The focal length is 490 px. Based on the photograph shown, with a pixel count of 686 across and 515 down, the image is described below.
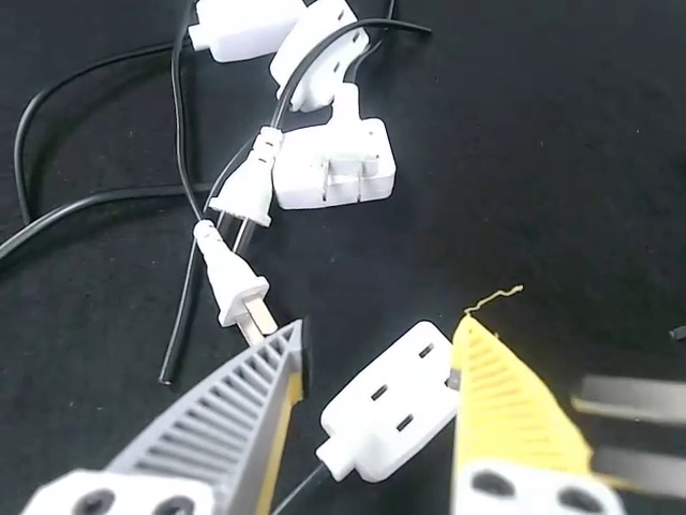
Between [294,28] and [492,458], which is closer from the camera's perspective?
[492,458]

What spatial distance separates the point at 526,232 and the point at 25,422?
0.663ft

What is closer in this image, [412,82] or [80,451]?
[80,451]

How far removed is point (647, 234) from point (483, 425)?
0.573 ft

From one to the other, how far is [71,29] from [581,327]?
26.7cm

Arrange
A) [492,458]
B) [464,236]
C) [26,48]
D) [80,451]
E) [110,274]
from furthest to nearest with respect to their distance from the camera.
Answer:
[26,48] > [464,236] > [110,274] > [80,451] > [492,458]

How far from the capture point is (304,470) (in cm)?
16.1

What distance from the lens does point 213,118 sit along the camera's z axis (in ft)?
0.725

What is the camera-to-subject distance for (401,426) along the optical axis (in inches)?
6.04

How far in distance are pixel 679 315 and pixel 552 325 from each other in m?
0.057

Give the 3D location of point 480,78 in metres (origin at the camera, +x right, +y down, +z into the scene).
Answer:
(0.076, -0.088, 0.250)

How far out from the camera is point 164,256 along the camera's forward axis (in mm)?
189

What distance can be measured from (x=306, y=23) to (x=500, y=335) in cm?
15.9

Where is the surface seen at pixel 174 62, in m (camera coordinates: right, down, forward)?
(-0.073, -0.087, 0.226)

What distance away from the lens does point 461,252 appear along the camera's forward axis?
0.669 feet

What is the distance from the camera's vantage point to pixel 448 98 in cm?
24.2

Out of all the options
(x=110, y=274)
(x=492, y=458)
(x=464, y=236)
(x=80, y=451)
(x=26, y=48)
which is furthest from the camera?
(x=26, y=48)

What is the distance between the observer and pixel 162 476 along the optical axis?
0.078 m

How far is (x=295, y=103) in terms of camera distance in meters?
0.213

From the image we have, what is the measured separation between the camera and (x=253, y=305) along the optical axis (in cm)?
16.7

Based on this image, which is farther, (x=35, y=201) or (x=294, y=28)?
(x=294, y=28)

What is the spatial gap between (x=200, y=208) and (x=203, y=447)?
12.7 cm

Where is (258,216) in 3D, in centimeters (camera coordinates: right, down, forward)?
(-2.8, -1.3, 18.5)
